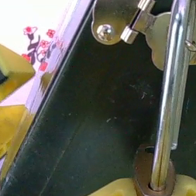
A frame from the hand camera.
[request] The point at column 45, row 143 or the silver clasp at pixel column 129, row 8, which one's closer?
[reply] the silver clasp at pixel column 129, row 8
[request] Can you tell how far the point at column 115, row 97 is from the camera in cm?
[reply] 11.5 cm
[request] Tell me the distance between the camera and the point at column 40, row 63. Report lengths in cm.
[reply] 71.5 cm
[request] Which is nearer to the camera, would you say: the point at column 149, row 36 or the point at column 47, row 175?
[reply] the point at column 149, row 36
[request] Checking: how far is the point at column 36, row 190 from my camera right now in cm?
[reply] 13.6 cm
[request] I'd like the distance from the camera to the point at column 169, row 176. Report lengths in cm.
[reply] 8.6 cm
